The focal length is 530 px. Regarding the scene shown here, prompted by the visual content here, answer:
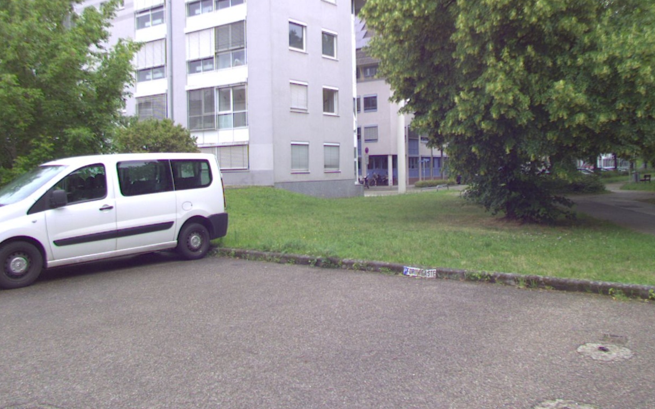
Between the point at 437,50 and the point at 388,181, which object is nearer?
the point at 437,50

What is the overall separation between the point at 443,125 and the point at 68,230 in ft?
26.6

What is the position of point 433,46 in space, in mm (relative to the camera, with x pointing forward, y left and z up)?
(12598, -2533, 3692)

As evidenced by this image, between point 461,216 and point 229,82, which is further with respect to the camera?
point 229,82

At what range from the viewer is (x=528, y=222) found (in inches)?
541

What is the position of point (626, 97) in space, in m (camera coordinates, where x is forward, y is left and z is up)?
(10.40, -5.86, 2.04)

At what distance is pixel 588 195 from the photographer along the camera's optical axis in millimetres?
25735

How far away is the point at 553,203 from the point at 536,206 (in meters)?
0.69

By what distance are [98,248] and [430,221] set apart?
9.23 metres

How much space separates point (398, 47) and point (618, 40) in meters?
4.54

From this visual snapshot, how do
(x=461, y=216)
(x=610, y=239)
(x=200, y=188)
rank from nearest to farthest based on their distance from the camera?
(x=200, y=188) → (x=610, y=239) → (x=461, y=216)

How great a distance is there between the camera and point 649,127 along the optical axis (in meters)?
11.2

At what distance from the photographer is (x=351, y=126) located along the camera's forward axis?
101 feet

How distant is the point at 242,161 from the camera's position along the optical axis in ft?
88.3

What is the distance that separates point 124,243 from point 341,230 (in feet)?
17.8

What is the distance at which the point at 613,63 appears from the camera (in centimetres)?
1043

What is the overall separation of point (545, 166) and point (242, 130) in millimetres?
16506

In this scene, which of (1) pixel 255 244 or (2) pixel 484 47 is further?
(2) pixel 484 47

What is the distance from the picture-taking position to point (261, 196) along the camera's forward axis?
2121 cm

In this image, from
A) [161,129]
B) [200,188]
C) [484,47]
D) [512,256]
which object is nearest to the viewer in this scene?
[512,256]

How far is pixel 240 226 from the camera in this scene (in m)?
14.0

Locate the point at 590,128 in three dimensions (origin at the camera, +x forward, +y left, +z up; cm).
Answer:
(1116, -551, 156)

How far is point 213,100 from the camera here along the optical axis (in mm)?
27748
